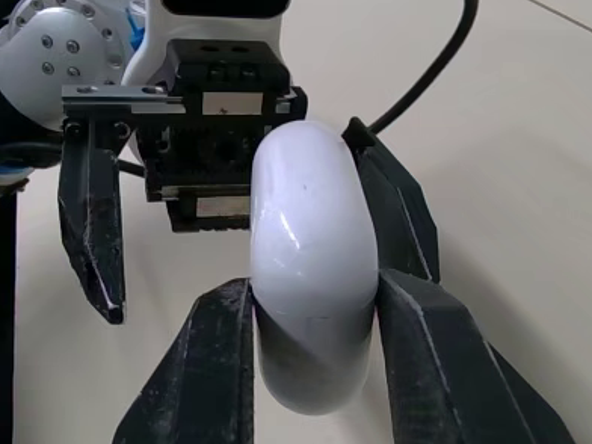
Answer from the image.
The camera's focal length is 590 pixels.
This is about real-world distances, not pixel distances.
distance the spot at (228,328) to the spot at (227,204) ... 0.116 m.
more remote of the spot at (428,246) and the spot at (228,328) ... The spot at (428,246).
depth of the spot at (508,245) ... 0.266 m.
